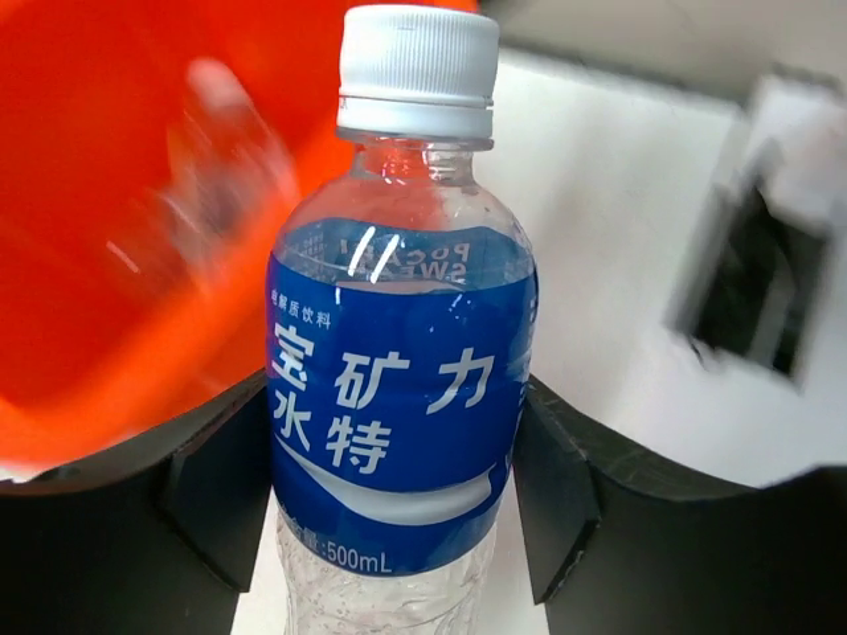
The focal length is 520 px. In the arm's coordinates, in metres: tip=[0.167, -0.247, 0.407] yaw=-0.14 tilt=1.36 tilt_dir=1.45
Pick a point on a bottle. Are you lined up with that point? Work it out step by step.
Bottle: at (397, 397)
Spot straight below the gripper: (394, 380)
Error right in the image ≈ 0.008 m
Error up in the image ≈ -0.021 m
Image right, in the arm's axes = (cos(yaw), sin(yaw)) = (cos(-0.14), sin(-0.14)) = (0.990, -0.140)
Image up, in the arm's axes = (-sin(yaw), cos(yaw)) = (0.140, 0.990)
Move = error right × image right + error up × image up = 0.008 × (0.990, -0.140) + (-0.021) × (0.140, 0.990) = (0.005, -0.022) m
Target = tip + move = (0.167, -0.247) + (0.005, -0.022) = (0.172, -0.269) m
Distance to move = √(0.005² + (-0.022)²) = 0.023 m
Lined up (within 0.02 m)? 0.023 ≥ 0.02, so no
